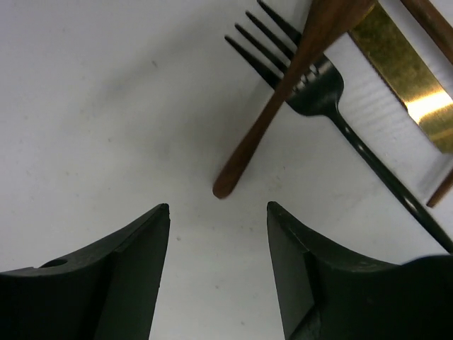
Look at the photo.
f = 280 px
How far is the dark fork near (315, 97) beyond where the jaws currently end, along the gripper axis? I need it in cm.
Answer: 3.3 cm
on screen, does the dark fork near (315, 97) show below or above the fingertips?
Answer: above
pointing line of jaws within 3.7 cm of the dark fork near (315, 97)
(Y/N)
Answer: N
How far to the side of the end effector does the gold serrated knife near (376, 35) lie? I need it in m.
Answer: right: 0.067 m
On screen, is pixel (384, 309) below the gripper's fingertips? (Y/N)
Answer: Y
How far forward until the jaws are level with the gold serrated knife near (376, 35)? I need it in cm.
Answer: 3.5 cm
